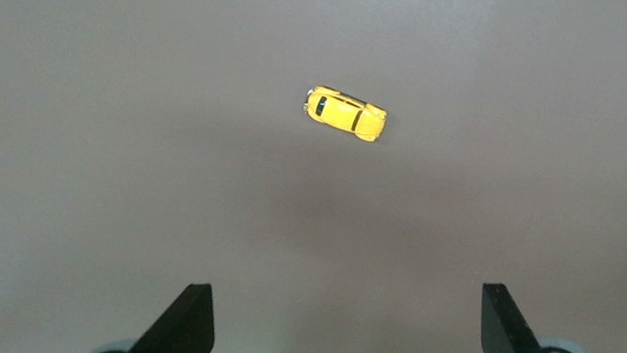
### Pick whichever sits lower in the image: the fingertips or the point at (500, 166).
In the image, the fingertips appear lower than the point at (500, 166).

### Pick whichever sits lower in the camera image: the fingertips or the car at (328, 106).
In the camera image, the fingertips appear lower than the car at (328, 106).

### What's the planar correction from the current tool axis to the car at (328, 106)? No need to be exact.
Shift 5 centimetres left and 4 centimetres up.

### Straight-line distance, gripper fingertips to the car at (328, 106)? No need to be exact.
Close to 44 centimetres.

